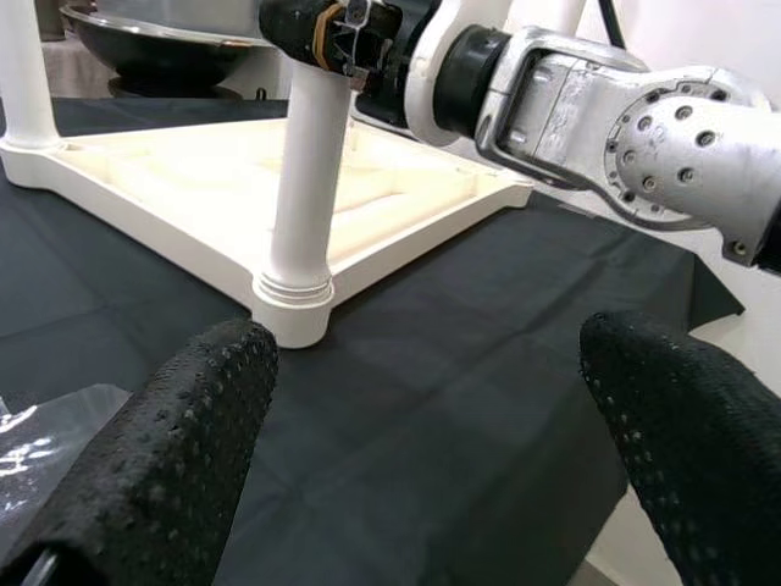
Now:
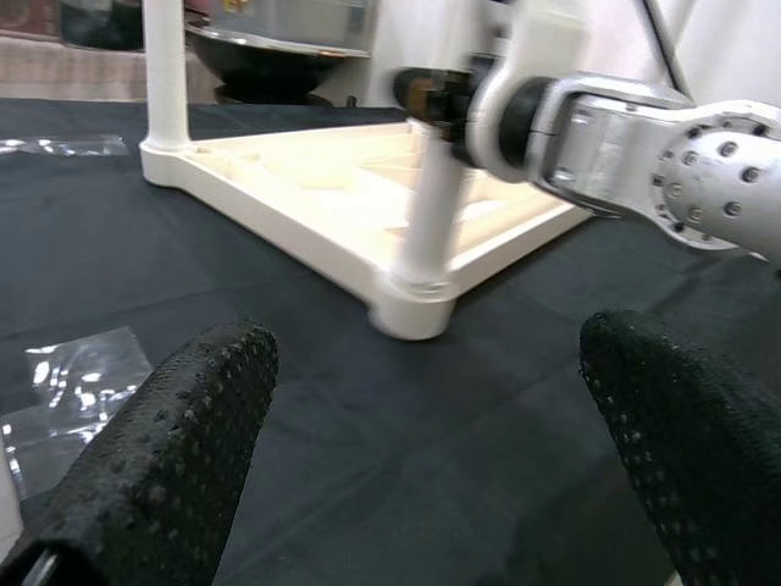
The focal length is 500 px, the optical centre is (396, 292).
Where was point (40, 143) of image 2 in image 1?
out of view
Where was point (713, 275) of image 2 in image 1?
[617, 258]
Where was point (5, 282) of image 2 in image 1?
out of view
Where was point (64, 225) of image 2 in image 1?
out of view
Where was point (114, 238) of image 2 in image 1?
out of view
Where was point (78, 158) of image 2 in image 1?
out of view
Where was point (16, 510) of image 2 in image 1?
out of view
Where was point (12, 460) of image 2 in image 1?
out of view
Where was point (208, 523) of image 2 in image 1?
on the gripper
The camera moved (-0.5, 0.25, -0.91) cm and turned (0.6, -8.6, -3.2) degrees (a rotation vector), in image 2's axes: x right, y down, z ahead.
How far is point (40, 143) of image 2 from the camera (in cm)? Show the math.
Same point in image 1: out of view, so can't triangulate
Depth ≈ 50.8 cm
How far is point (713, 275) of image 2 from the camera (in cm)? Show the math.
Same point in image 1: (617, 258)
Lens distortion: small
Corrected for the turn = (617, 258) rotated by (-0.6, 8.6, 3.2) degrees = (715, 276)
Shift in x = 715 − 713 = 2 px, too small to triangulate
Depth ≈ 56.3 cm
